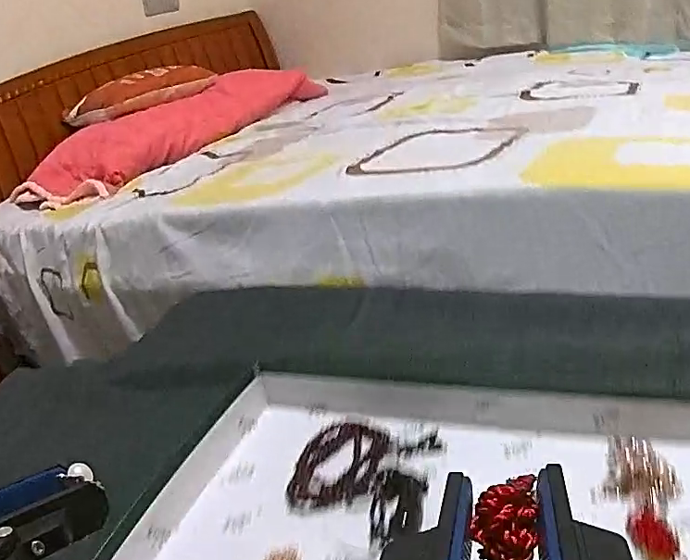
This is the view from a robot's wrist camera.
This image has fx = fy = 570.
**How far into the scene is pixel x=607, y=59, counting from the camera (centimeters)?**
It's 142.1 cm away.

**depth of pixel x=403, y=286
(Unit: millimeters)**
I'd say 591 mm.

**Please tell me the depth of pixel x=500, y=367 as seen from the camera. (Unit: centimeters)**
Roughly 40.9 cm from the viewpoint.

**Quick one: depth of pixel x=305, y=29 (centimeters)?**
It's about 217.9 cm away.

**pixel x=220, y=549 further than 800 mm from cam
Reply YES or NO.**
NO

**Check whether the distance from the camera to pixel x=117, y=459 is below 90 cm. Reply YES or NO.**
YES

